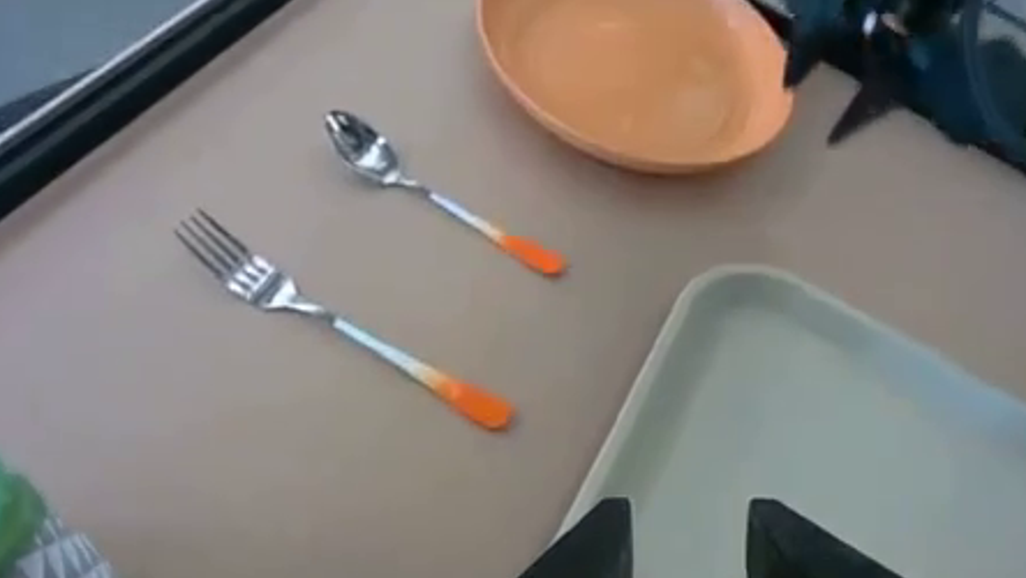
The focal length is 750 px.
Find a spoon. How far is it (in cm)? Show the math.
Location: (363, 146)
Opposite edges: (326, 123), (545, 274)
Apparent size = √((545 - 326)² + (274 - 123)²) = 266 px
Actual size ≈ 17.3 cm
Distance from the camera = focal length · actual size / apparent size = 750 · 17.3 / 266 = 48.8 cm
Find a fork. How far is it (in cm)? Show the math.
Location: (250, 276)
Opposite edges: (179, 228), (497, 429)
Apparent size = √((497 - 179)² + (429 - 228)²) = 376 px
Actual size ≈ 22.5 cm
Distance from the camera = focal length · actual size / apparent size = 750 · 22.5 / 376 = 44.9 cm
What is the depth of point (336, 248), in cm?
46.7
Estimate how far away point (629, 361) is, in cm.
49.3
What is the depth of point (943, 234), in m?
0.658
